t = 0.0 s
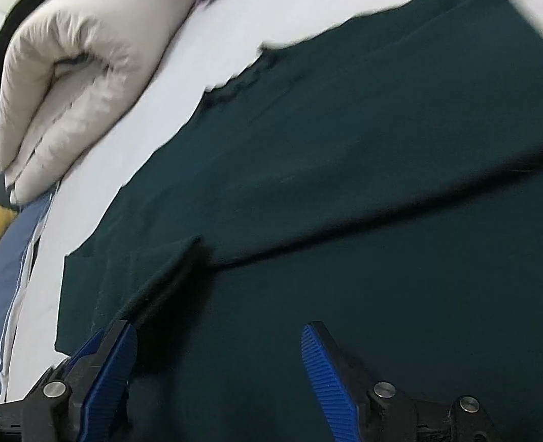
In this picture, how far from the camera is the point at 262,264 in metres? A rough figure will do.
0.20
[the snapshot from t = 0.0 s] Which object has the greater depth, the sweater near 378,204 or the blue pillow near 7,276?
blue pillow
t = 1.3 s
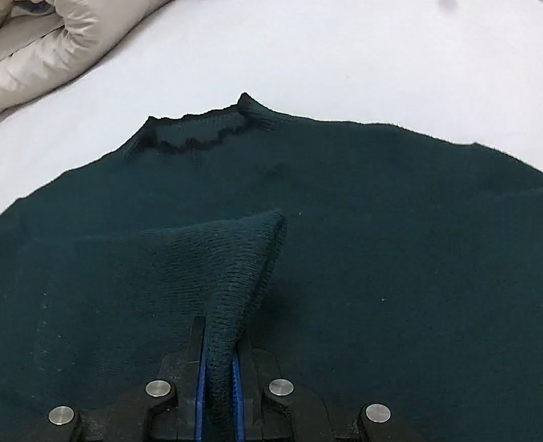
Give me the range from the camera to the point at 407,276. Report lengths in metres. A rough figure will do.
0.14
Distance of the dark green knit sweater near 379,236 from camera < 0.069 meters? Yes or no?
no
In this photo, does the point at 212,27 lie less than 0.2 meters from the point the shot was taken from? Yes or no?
no
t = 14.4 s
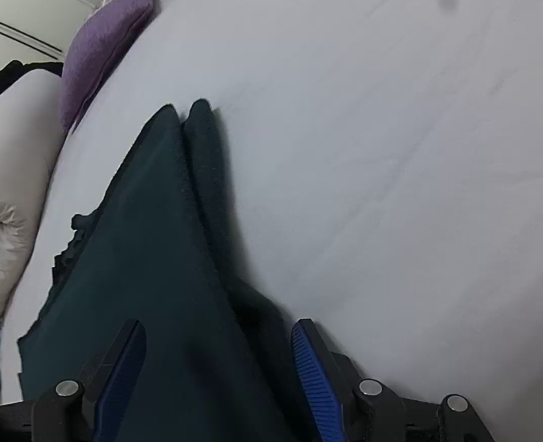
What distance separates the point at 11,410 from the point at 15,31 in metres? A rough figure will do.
2.74
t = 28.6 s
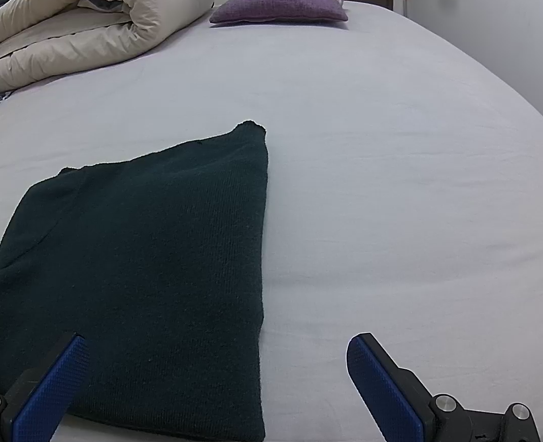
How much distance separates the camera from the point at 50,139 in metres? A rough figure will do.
0.43
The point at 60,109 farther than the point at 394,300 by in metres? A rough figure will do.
0.30
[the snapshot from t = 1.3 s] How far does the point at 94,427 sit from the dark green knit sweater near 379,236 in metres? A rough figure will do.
0.15
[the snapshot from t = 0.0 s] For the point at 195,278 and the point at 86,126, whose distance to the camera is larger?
point at 86,126
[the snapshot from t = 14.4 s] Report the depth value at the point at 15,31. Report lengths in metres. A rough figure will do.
1.44
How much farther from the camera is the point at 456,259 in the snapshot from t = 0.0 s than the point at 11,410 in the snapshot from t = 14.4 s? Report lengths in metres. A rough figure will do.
0.09
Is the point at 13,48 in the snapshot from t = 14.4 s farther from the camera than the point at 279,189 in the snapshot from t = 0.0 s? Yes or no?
yes
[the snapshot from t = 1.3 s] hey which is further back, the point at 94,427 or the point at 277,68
point at 277,68
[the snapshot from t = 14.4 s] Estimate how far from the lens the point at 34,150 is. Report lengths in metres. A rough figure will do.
0.63
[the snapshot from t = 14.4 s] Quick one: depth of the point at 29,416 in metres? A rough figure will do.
0.05
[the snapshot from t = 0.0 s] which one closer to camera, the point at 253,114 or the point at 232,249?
point at 232,249
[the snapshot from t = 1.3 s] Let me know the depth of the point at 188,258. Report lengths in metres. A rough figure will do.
0.14
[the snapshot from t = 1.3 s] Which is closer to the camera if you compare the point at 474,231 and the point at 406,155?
point at 474,231
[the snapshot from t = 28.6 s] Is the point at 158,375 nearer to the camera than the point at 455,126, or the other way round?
point at 158,375
